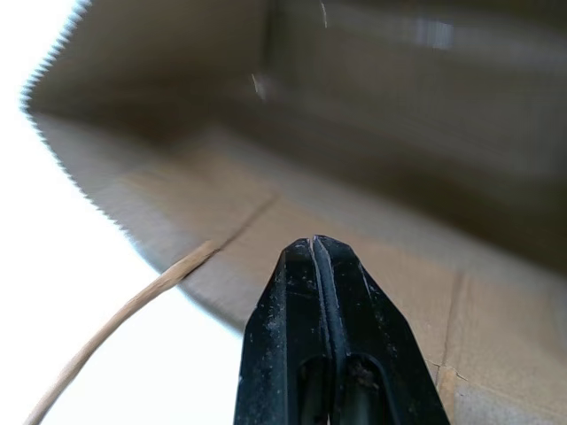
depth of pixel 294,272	7 cm
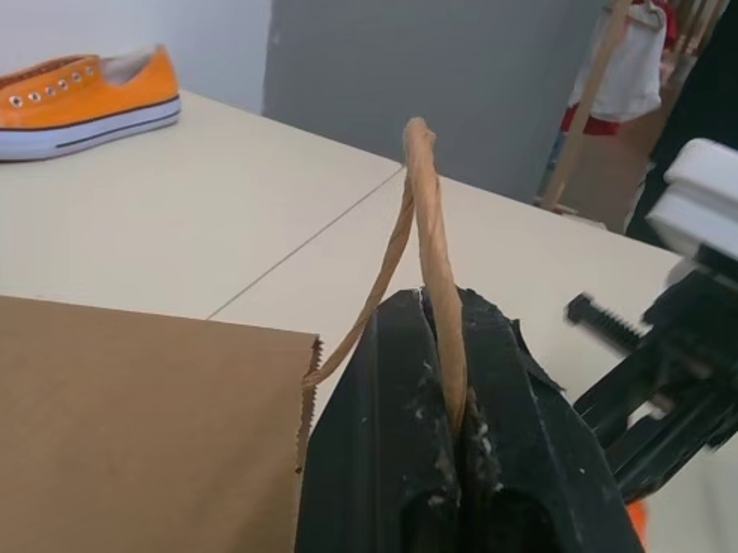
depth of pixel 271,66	93 cm
